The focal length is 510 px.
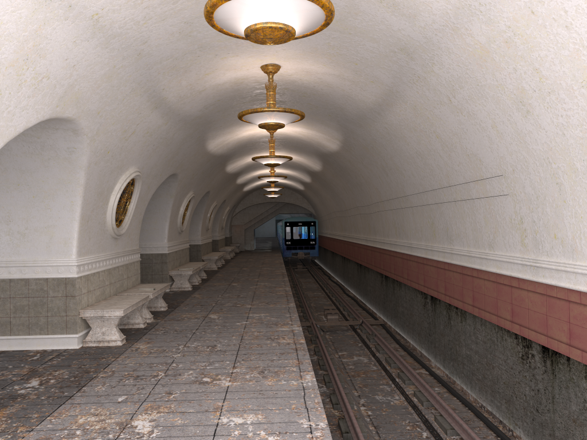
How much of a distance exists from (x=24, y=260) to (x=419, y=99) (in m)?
5.76

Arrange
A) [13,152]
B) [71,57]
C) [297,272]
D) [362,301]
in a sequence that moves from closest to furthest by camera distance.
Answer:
[71,57] → [13,152] → [362,301] → [297,272]

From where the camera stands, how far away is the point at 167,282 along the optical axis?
1297 centimetres

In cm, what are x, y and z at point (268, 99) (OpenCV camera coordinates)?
(-37, -179, 754)

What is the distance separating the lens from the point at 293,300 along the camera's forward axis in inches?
433

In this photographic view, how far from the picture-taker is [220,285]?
46.4 feet

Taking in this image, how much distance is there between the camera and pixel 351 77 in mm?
7448

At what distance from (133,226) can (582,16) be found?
812 cm

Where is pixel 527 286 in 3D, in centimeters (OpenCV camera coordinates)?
(266, 75, 577)

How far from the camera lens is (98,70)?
5.31 metres

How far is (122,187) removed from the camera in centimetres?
816

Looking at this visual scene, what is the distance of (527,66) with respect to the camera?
4.43 meters

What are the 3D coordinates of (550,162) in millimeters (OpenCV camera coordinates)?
(2479, -555, 4901)

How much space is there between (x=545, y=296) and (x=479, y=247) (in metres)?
1.73

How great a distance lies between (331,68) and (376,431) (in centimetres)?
508

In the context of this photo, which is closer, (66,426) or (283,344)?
(66,426)

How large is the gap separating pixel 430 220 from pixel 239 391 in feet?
17.5

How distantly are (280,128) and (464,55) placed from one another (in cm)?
319

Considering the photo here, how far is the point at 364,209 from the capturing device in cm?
1514

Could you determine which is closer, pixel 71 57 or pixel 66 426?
pixel 66 426

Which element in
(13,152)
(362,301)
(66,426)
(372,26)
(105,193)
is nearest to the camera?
(66,426)

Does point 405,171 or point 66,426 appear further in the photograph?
point 405,171

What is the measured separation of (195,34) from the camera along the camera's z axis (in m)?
5.86
